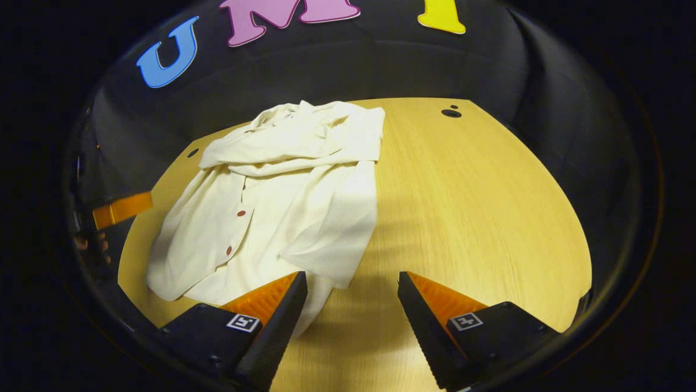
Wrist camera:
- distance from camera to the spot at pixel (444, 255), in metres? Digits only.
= 0.182
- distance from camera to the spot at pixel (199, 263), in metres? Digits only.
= 0.207
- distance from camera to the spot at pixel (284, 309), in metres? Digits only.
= 0.089
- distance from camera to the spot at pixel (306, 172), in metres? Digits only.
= 0.307
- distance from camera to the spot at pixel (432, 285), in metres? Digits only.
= 0.112
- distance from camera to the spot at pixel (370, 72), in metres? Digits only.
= 0.434
